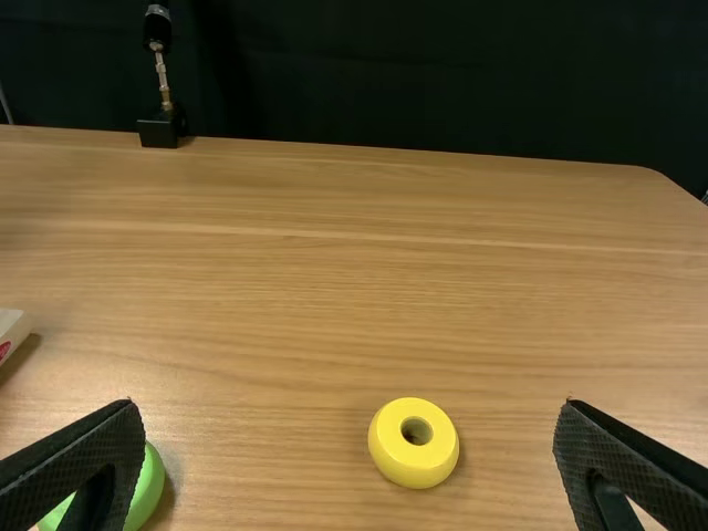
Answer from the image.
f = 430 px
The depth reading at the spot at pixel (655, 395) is 0.287 m.
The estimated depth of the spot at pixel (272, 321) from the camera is 0.318 m.
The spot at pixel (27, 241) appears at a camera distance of 0.374 m.
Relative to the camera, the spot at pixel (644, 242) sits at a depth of 0.448 m.
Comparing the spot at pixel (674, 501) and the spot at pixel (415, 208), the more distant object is the spot at pixel (415, 208).
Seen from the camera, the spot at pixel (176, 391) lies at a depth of 0.264 m.
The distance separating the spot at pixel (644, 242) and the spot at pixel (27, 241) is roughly 0.600 m.
